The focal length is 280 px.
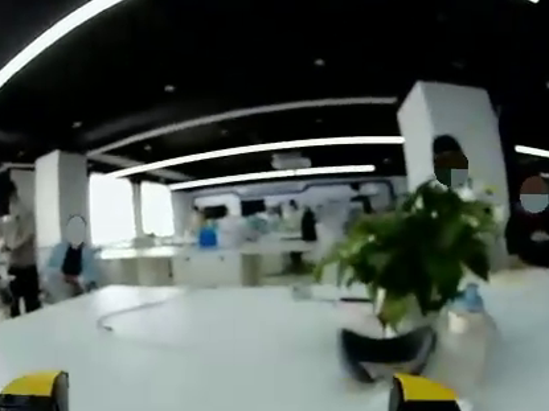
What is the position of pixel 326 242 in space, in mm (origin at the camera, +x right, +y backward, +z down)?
(566, -2991, 390)

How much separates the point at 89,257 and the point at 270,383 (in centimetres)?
218.4

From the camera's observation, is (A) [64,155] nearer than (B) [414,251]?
No

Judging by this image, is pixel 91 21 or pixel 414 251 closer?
pixel 414 251

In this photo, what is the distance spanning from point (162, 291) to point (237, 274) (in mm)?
1570

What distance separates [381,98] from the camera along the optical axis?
9.609 feet

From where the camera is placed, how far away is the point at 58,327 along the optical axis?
0.602m

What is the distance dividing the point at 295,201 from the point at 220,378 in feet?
13.099

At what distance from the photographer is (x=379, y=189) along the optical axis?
4.412m

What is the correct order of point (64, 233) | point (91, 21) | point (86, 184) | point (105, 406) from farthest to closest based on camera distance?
point (86, 184) → point (64, 233) → point (91, 21) → point (105, 406)

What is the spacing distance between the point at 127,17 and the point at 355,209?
2.866 meters

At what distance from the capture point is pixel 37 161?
9.423 ft

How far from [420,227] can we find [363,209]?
8.928 ft

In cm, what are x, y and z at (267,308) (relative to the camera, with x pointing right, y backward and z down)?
(-1.5, -83.5, 32.2)

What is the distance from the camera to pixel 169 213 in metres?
4.157

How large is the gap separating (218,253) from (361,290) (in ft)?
6.355

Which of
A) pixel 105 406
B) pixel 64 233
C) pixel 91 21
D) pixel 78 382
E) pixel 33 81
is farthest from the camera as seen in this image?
pixel 64 233

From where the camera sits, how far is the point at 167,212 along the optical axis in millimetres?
4156

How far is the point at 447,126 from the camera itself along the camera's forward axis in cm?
225.3

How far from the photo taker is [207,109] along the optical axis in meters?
3.019

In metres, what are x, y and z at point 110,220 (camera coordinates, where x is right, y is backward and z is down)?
(-2.455, -3.698, 0.168)

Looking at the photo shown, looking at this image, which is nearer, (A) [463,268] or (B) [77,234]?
(A) [463,268]

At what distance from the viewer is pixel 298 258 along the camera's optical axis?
3.731 m
